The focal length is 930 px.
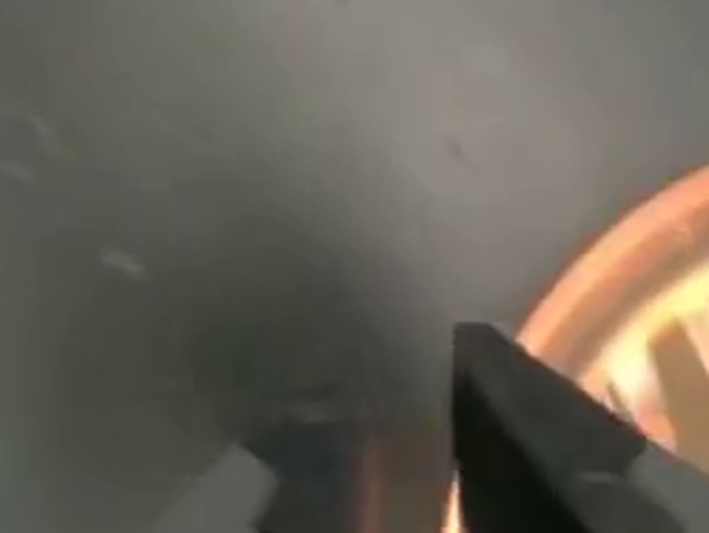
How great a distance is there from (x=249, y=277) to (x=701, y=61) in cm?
9.2

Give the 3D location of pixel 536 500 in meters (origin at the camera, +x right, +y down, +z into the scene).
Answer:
(0.014, 0.019, 0.075)

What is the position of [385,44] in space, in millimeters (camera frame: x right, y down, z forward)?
(6, -41, 167)

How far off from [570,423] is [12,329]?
0.381 ft

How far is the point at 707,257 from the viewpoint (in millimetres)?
166

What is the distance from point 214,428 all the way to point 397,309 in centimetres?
3.9

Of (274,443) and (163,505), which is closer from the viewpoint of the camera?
(274,443)

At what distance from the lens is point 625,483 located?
0.225ft

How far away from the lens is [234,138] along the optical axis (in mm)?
165

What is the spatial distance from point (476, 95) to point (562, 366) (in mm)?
51

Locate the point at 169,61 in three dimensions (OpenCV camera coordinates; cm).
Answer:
(-3.4, -3.7, 16.5)

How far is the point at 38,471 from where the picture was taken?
164 millimetres

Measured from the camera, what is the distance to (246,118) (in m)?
0.165

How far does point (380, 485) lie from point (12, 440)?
2.59 inches

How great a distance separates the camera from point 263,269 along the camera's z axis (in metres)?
0.165

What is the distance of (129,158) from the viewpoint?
0.539 feet

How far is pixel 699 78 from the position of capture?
169 millimetres

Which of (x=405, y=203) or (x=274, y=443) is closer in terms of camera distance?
(x=274, y=443)

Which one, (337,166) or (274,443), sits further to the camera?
(337,166)

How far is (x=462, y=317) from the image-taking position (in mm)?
167

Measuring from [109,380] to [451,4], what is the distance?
9.2 cm
